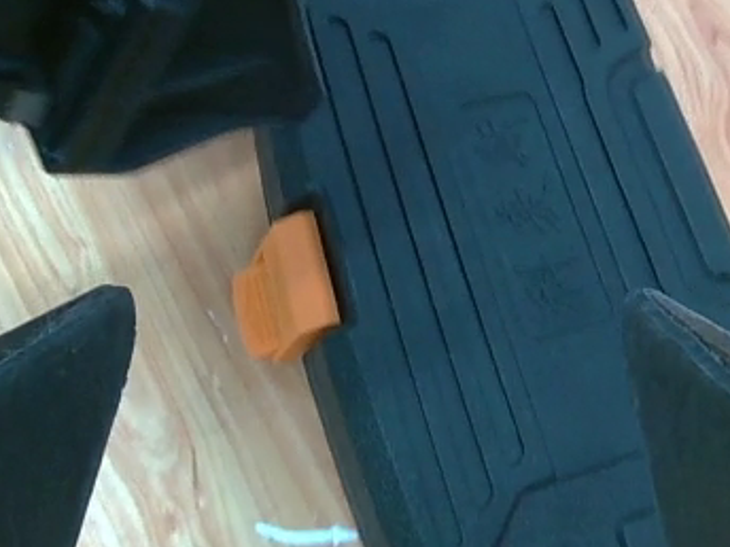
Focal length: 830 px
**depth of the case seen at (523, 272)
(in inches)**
approx. 9.8 inches

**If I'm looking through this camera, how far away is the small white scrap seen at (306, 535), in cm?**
approx. 28.5 centimeters

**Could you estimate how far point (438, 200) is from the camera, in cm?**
approx. 25.3 centimeters

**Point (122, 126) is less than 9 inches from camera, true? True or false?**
true

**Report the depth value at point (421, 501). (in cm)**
approx. 22.6 centimeters

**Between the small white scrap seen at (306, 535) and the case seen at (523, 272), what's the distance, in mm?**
approx. 116 millimeters

